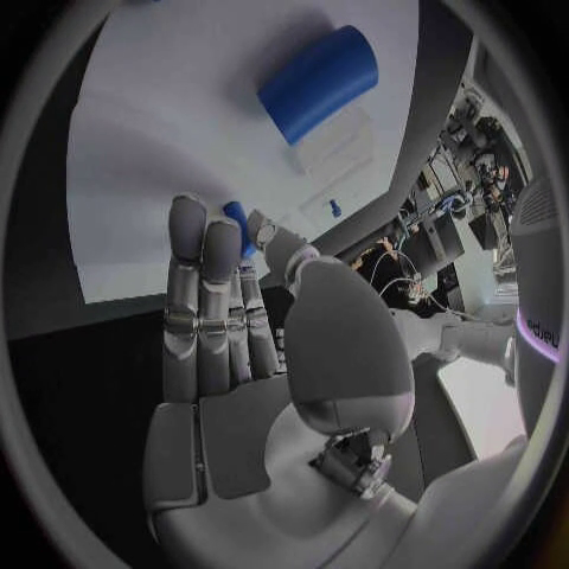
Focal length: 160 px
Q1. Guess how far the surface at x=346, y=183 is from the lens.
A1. approximately 7.5 inches

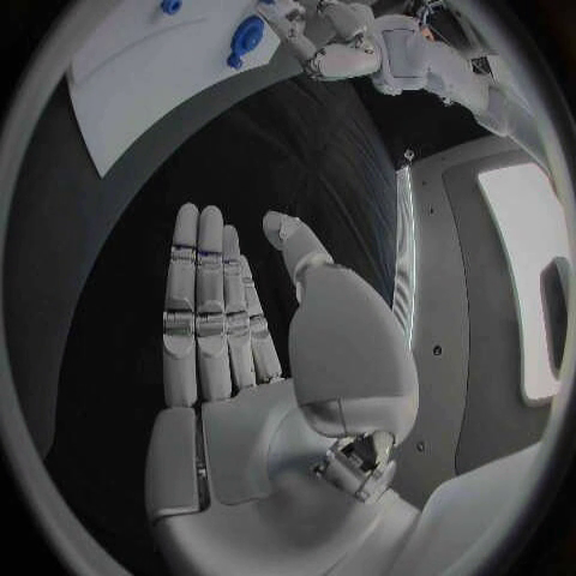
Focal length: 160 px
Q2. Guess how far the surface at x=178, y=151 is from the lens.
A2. approximately 9.5 inches

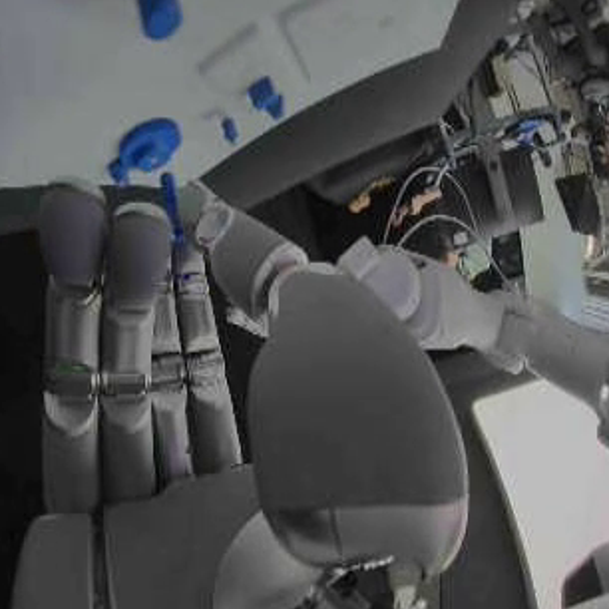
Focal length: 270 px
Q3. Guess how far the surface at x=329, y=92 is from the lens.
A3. approximately 11.7 inches

